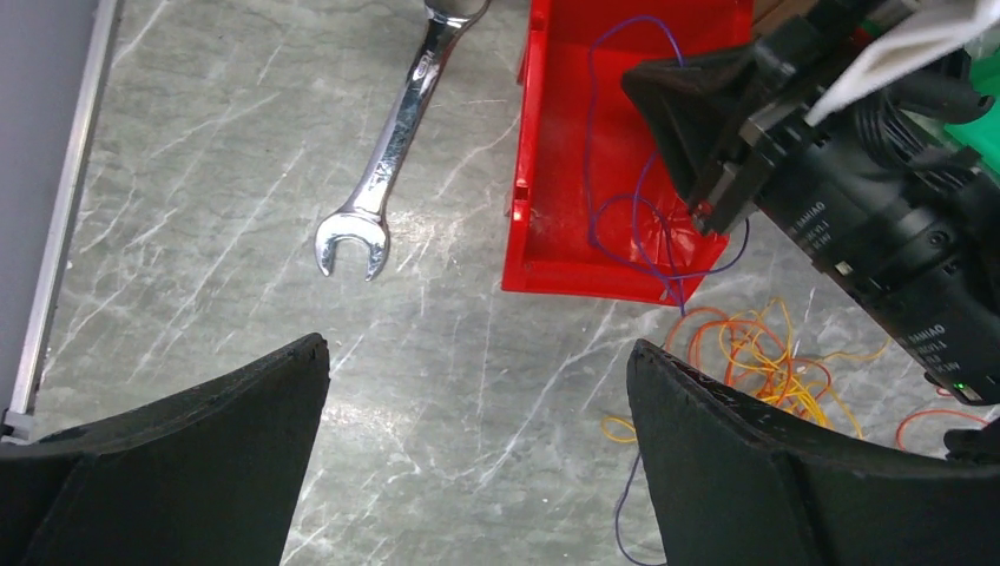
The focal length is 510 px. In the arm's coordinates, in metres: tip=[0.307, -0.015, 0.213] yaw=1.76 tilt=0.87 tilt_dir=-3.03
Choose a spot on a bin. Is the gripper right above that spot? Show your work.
Bin: pixel (525, 177)
Spot straight below the gripper: (464, 305)
Error right in the picture ≈ 0.029 m
Error up in the picture ≈ 0.073 m
Picture right, in the arm's axes = (cos(yaw), sin(yaw)) = (cos(1.76), sin(1.76)) = (-0.188, 0.982)
Picture up, in the arm's axes = (-sin(yaw), cos(yaw)) = (-0.982, -0.188)
Move = error right × picture right + error up × picture up = 0.029 × (-0.188, 0.982) + 0.073 × (-0.982, -0.188) = (-0.077, 0.015) m
Goal = tip + move = (0.307, -0.015) + (-0.077, 0.015) = (0.230, 0.000) m
Distance to move = √((-0.077)² + 0.015²) = 0.078 m
Lined up (within 0.02 m)? 0.078 ≥ 0.02, so no
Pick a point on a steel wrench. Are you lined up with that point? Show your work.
Steel wrench: pixel (394, 142)
Spot straight below the gripper: (464, 305)
Error right in the picture ≈ -0.048 m
Error up in the picture ≈ 0.109 m
Picture right, in the arm's axes = (cos(yaw), sin(yaw)) = (cos(1.76), sin(1.76)) = (-0.188, 0.982)
Picture up, in the arm's axes = (-sin(yaw), cos(yaw)) = (-0.982, -0.188)
Move = error right × picture right + error up × picture up = -0.048 × (-0.188, 0.982) + 0.109 × (-0.982, -0.188) = (-0.098, -0.068) m
Goal = tip + move = (0.307, -0.015) + (-0.098, -0.068) = (0.209, -0.083) m
Distance to move = √((-0.098)² + (-0.068)²) = 0.119 m
Lined up (within 0.02 m)? 0.119 ≥ 0.02, so no
